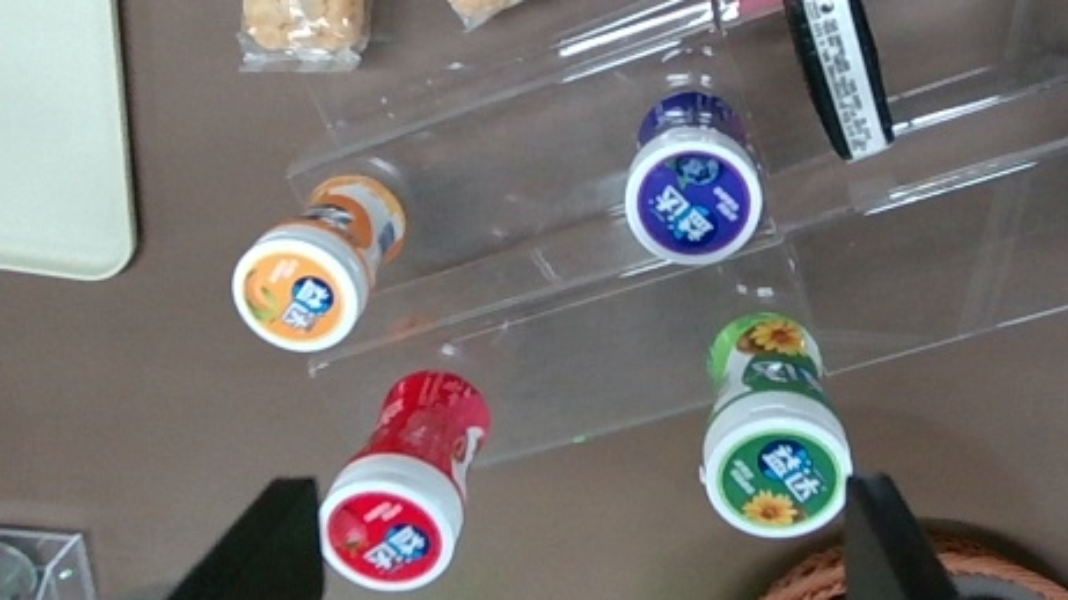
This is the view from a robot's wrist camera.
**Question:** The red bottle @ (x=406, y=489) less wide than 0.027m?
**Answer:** no

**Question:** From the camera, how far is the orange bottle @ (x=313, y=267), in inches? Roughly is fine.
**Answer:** 15in

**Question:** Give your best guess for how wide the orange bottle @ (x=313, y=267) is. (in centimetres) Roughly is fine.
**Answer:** 5cm

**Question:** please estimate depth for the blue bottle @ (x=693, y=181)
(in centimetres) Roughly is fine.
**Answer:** 35cm

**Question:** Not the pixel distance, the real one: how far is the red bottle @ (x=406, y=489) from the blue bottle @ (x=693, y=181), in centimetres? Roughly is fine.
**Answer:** 16cm

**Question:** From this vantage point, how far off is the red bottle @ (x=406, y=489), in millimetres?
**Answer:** 340mm

